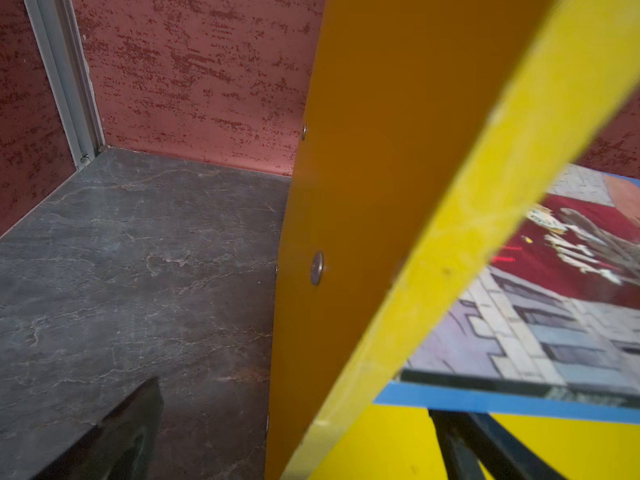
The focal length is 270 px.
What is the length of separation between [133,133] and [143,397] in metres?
0.445

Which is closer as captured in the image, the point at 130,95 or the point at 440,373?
the point at 440,373

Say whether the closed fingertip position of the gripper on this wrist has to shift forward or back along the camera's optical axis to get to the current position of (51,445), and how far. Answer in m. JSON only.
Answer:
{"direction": "forward", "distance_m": 0.044}

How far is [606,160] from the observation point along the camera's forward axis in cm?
53.3

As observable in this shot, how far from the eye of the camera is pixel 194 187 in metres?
0.349

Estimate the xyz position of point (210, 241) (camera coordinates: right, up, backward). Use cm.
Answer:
(-12.1, -0.1, -28.6)

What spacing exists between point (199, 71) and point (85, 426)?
1.271ft

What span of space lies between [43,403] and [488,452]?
0.748 feet

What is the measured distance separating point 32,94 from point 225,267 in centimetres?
31.8

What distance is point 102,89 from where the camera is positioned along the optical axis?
356 millimetres

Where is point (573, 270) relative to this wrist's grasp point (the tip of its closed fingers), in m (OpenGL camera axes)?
(0.103, 0.040, -0.016)

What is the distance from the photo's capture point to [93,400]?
6.21 inches

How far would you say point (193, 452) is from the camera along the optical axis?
0.155 metres

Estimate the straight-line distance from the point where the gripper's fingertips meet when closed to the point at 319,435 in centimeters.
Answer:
1.6

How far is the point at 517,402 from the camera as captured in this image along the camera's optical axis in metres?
0.071

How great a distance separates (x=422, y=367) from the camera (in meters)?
0.063

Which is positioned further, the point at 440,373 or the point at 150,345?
the point at 150,345

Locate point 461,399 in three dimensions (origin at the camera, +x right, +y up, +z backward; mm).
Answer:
(33, -35, -68)

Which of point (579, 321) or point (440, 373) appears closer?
point (440, 373)

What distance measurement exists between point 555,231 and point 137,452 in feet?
0.583

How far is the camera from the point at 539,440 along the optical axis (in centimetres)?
21.4

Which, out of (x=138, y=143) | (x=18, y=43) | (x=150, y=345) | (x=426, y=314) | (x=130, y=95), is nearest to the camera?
(x=426, y=314)

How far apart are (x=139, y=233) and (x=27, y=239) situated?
9.2 centimetres

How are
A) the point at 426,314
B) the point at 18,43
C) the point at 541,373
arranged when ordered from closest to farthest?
1. the point at 426,314
2. the point at 541,373
3. the point at 18,43

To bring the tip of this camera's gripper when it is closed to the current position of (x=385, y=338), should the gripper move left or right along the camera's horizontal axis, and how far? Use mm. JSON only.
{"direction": "right", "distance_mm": 22}

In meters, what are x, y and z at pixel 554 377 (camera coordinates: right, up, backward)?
(0.056, -0.031, -0.071)

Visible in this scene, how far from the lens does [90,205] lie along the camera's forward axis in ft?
0.908
